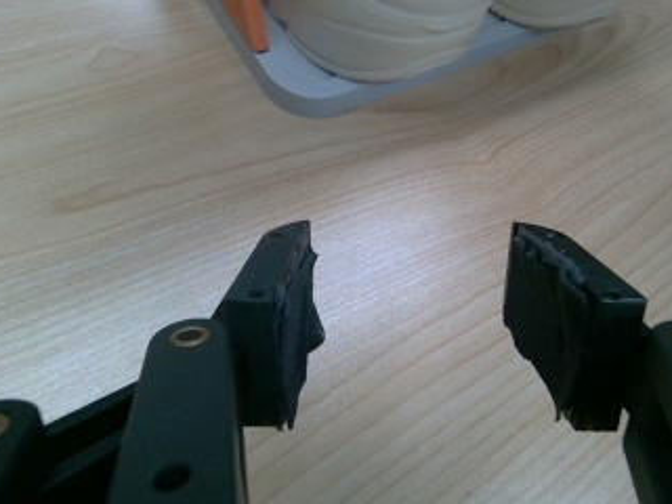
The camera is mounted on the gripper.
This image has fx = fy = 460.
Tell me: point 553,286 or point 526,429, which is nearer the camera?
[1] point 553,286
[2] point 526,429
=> 1
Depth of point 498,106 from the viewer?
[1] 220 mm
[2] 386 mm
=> 1
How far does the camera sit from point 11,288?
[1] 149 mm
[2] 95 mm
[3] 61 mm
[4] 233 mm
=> 1
